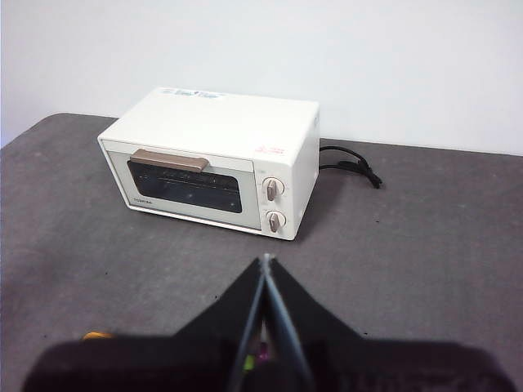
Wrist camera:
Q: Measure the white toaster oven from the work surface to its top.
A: 20.2 centimetres
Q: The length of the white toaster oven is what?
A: 41.0 centimetres
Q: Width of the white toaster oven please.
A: 25.8 centimetres
